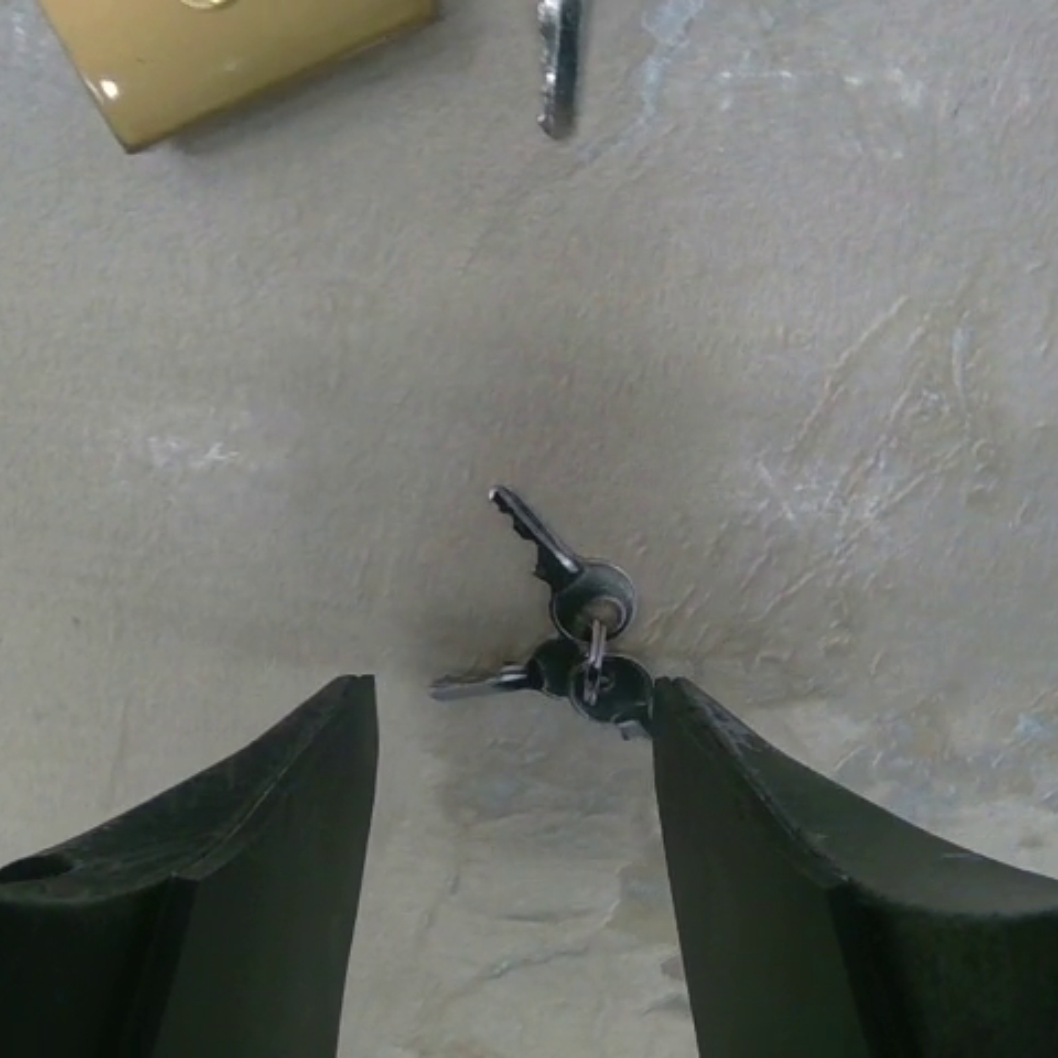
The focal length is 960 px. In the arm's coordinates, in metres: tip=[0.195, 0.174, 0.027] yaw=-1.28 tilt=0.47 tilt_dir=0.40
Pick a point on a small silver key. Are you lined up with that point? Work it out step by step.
Small silver key: pixel (589, 585)
Spot straight below the gripper: (521, 654)
Gap right in the picture: about 0.012 m
Gap up in the picture: about 0.014 m
Picture right, in the arm's axes = (cos(yaw), sin(yaw)) = (cos(-1.28), sin(-1.28)) = (0.287, -0.958)
Picture up, in the arm's axes = (-sin(yaw), cos(yaw)) = (0.958, 0.287)
Move = gap right * picture right + gap up * picture up = 0.012 * (0.287, -0.958) + 0.014 * (0.958, 0.287) = (0.017, -0.007) m
Target = tip + move = (0.195, 0.174) + (0.017, -0.007) = (0.212, 0.167) m
Distance to move = sqrt(0.017^2 + (-0.007)^2) = 0.018 m
Lined up (within 0.02 m)? 0.018 < 0.02, so yes
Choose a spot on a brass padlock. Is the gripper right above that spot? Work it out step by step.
Brass padlock: pixel (175, 56)
Spot straight below the gripper: (521, 654)
Gap right in the picture: about -0.041 m
Gap up in the picture: about 0.092 m
Picture right, in the arm's axes = (cos(yaw), sin(yaw)) = (cos(-1.28), sin(-1.28)) = (0.287, -0.958)
Picture up, in the arm's axes = (-sin(yaw), cos(yaw)) = (0.958, 0.287)
Move = gap right * picture right + gap up * picture up = -0.041 * (0.287, -0.958) + 0.092 * (0.958, 0.287) = (0.076, 0.066) m
Target = tip + move = (0.195, 0.174) + (0.076, 0.066) = (0.271, 0.240) m
Distance to move = sqrt(0.076^2 + 0.066^2) = 0.101 m
Lined up (within 0.02 m)? 0.101 >= 0.02, so no
